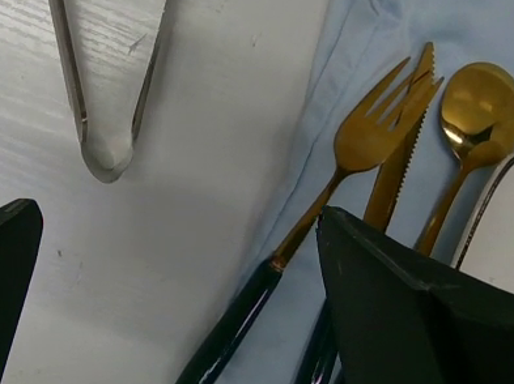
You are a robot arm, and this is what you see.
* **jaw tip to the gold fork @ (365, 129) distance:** 11 cm
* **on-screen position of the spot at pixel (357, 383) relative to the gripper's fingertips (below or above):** below
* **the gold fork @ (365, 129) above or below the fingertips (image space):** above
